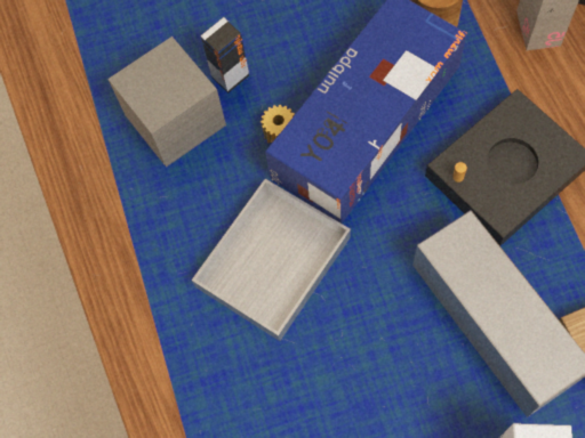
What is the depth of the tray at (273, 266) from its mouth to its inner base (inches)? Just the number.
0.6
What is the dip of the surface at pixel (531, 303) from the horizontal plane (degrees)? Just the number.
0
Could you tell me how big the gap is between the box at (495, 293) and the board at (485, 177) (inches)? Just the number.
0.4
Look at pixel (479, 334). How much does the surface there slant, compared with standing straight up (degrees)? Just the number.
1
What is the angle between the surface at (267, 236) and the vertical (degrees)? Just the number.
90
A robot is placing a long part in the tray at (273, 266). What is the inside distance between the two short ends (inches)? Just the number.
3.3
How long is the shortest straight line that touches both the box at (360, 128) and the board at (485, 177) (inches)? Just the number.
1.1
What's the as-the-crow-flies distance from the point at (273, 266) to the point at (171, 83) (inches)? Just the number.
5.7
